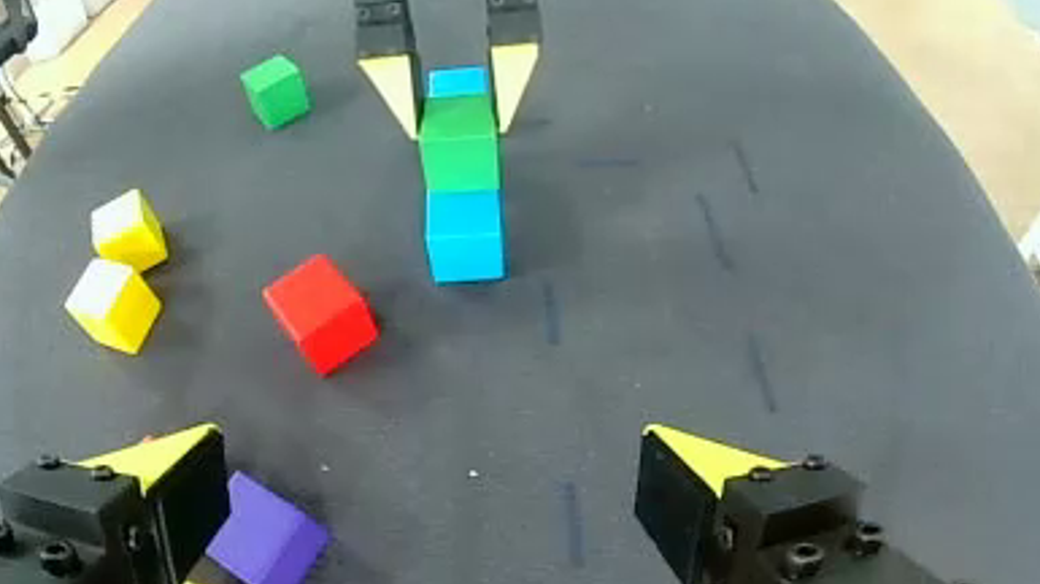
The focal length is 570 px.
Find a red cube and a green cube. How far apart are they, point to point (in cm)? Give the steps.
Red cube: pixel (317, 306), depth ≈ 21.0 cm
Green cube: pixel (276, 90), depth ≈ 32.3 cm
Gap across the image ≈ 12.6 cm
Depth gap = 32.3 − 21.0 = 11.3 cm
Straight-line distance = √(gap across the image² + depth gap²) = √(12.6² + 11.3²) = 16.9 cm
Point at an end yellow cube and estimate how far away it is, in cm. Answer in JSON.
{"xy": [125, 225], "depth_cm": 25.1}
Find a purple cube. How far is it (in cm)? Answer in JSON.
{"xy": [268, 544], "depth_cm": 15.0}
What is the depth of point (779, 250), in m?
0.236
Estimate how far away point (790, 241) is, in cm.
23.9
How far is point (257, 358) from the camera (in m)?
0.231
